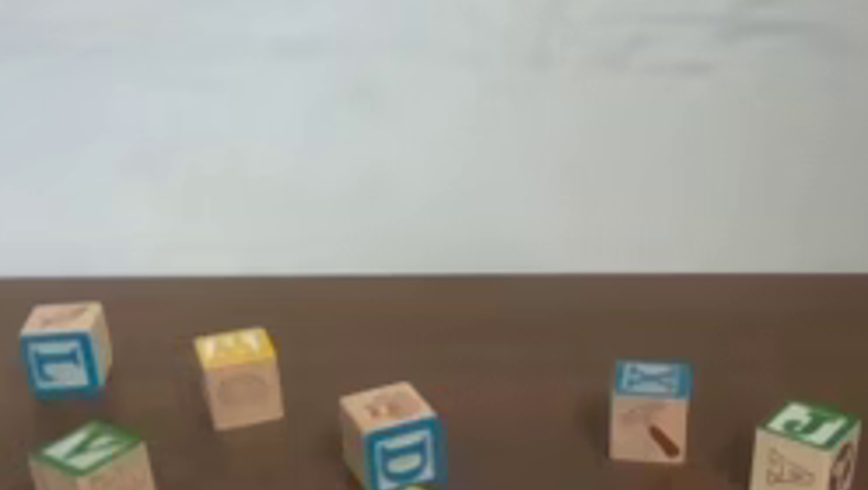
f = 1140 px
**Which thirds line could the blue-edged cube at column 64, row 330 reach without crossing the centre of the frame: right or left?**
left

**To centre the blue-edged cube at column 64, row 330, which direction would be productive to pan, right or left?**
left

